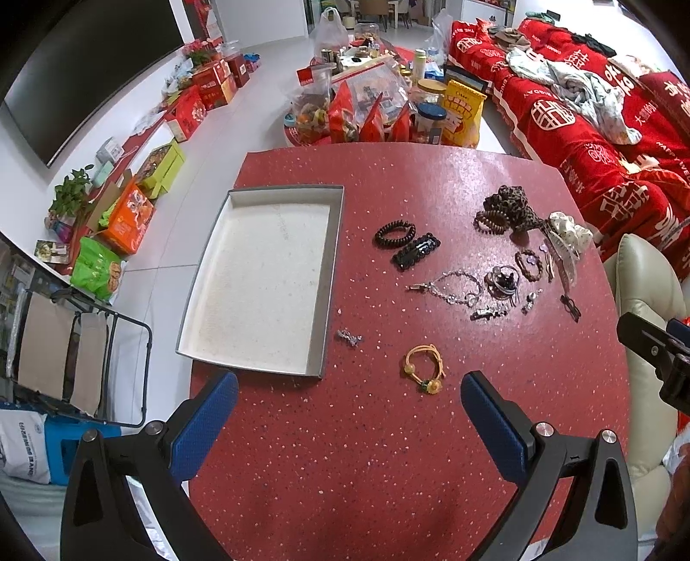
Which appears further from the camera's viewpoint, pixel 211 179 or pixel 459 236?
pixel 211 179

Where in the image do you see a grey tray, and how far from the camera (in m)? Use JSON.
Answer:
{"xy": [332, 241], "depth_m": 0.394}

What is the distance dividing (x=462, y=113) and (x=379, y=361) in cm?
80.8

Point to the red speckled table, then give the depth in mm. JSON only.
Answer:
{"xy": [345, 474], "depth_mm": 269}

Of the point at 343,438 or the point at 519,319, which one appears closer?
the point at 343,438

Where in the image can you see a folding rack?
[64, 345]

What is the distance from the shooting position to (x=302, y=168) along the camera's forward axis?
1.551ft

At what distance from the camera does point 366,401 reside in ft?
1.003

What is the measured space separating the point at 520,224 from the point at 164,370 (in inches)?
48.94

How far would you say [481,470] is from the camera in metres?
0.255

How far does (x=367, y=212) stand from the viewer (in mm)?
417

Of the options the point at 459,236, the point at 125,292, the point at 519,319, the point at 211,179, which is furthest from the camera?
the point at 211,179

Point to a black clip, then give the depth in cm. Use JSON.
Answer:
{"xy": [416, 251], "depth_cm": 37.4}

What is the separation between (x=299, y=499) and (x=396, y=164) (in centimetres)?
56.9

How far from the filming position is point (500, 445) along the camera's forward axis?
6.9 centimetres

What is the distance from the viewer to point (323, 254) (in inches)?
15.18

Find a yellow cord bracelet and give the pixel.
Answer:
(425, 367)

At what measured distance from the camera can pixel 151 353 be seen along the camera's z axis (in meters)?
0.908

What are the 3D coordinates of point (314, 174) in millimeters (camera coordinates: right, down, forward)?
(-63, -228, 464)

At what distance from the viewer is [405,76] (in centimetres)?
72.6

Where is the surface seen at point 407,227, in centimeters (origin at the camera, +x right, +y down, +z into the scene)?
(9.4, -10.6, 40.1)

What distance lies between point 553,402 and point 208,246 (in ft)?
1.913
